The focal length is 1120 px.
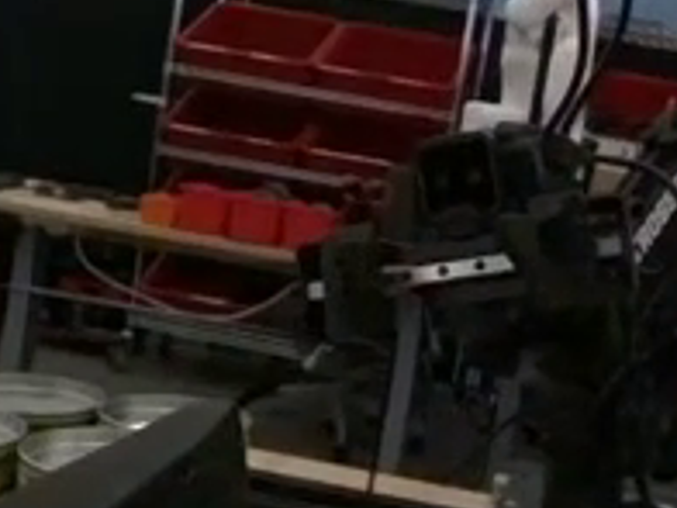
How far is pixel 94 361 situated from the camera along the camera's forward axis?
13.636 feet

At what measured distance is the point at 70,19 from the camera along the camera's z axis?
443.2 centimetres

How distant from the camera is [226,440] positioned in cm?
10.4

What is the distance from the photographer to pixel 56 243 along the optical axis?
4046 millimetres

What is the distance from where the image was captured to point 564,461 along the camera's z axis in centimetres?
74.8

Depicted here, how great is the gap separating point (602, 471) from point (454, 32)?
11.508ft

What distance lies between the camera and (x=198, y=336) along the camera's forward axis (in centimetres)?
390.4

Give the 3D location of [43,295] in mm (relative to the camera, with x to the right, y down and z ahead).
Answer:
(-956, 142, 4015)

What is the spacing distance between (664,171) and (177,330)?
127.76 inches

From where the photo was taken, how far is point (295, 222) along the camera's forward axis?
3.567m

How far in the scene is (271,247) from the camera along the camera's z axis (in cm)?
352.9

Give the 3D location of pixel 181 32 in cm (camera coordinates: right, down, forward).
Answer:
(-53.1, -78.5, 419.0)

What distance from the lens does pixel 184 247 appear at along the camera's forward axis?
3491 mm

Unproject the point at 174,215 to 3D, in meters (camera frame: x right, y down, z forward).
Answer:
(-0.477, -0.114, 3.596)

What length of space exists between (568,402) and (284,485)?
0.233 metres
